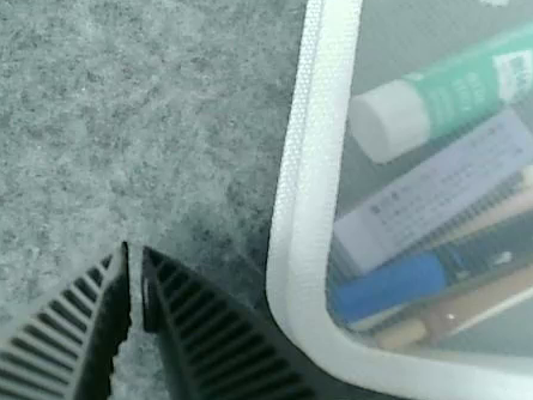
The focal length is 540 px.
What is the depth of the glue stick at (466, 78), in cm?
15.4
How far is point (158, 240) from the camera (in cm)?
16.1
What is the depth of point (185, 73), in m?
0.168
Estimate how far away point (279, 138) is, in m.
0.166
